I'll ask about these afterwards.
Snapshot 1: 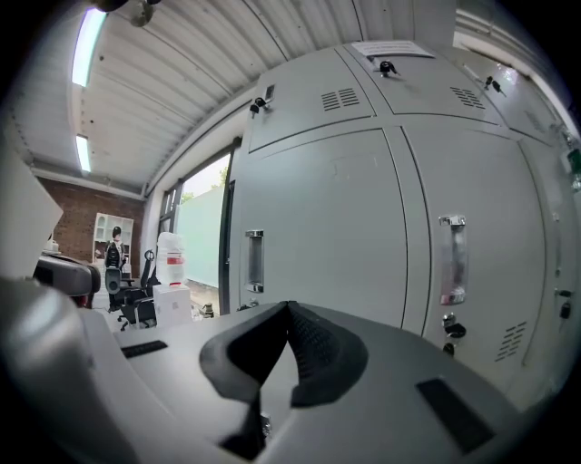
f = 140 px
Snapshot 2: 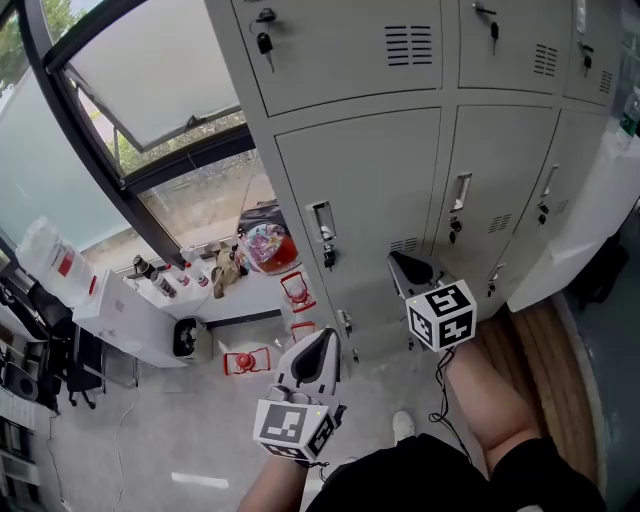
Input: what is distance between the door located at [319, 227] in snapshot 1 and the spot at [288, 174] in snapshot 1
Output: 10.5 centimeters
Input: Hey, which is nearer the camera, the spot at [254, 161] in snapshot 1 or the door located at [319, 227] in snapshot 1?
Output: The door located at [319, 227] in snapshot 1
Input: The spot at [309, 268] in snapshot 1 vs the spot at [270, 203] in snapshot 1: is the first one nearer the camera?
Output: Yes
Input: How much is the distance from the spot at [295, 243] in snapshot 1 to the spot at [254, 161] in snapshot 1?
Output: 19.0 centimeters
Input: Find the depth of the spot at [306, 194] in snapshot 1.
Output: 19.6 centimeters
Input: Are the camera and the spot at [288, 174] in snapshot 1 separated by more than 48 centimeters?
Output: No
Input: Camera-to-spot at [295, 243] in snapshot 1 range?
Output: 19.4 centimeters
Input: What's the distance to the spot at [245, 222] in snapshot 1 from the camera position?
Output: 24.4 centimeters
